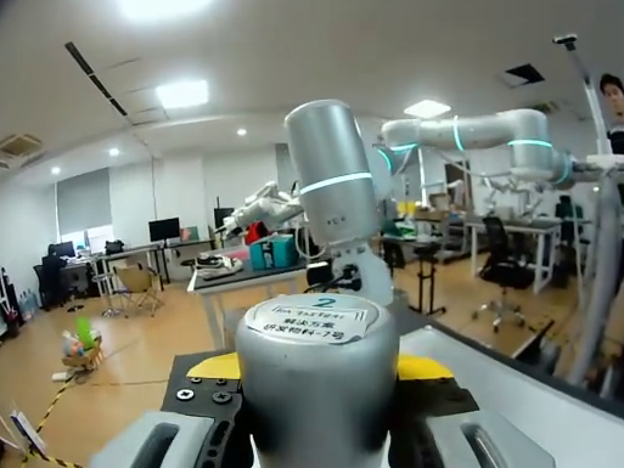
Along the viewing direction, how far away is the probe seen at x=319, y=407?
0.06m.
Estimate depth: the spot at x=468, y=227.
4.00m.
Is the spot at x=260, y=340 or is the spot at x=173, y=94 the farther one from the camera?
The spot at x=173, y=94.
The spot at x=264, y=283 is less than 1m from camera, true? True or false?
False.
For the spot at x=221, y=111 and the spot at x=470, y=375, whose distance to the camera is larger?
The spot at x=221, y=111.
